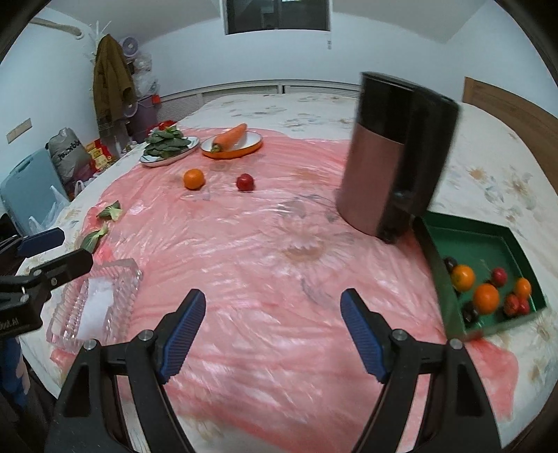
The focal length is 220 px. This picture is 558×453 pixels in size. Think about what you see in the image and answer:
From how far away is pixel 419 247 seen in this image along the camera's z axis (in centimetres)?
27.3

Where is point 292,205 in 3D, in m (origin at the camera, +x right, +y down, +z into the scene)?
(0.031, -0.047, 0.348)

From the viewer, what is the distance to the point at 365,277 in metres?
0.239

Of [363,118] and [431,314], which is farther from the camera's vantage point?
[363,118]

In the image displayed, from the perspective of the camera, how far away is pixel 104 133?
4.330 feet

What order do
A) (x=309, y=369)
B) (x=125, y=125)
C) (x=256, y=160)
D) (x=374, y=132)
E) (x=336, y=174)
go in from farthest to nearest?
(x=125, y=125)
(x=256, y=160)
(x=336, y=174)
(x=374, y=132)
(x=309, y=369)

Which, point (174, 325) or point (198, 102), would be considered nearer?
point (174, 325)

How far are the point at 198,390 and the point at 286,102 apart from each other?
1.235m

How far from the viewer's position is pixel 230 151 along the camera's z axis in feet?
1.626

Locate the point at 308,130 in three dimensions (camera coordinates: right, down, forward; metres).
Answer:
(0.115, -0.331, 0.627)

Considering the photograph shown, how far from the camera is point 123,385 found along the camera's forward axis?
13.6cm

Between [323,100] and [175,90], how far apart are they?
159.7cm

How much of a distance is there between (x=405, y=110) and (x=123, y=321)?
1.364 feet

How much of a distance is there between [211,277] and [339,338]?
6.17 inches

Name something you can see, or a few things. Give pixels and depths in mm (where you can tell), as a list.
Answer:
- carrot (230, 136): 519 mm
- small red fruit (245, 182): 376 mm
- tall copper-and-black kettle (394, 157): 230 mm
- pink plastic sheet (261, 251): 274 mm
- green tray (484, 237)
- orange-rimmed dish (253, 146): 518 mm

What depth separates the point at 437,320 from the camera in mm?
182

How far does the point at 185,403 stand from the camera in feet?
0.436

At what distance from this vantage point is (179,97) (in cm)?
173.6
